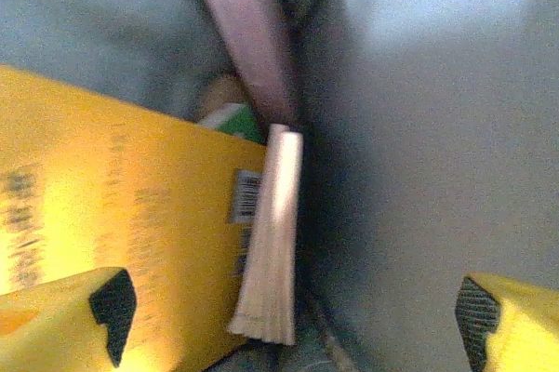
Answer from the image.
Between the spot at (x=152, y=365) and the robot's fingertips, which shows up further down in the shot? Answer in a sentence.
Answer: In the shot, the spot at (x=152, y=365) appears further down.
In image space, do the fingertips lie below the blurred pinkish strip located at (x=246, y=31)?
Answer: Yes.
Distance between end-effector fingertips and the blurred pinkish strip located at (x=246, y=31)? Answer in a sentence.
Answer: Measured from the fingertips, the blurred pinkish strip located at (x=246, y=31) is 182 mm away.
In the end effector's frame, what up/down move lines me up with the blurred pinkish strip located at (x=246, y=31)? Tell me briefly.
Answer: The gripper should go 40 mm up.
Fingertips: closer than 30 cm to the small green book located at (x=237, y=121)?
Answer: Yes
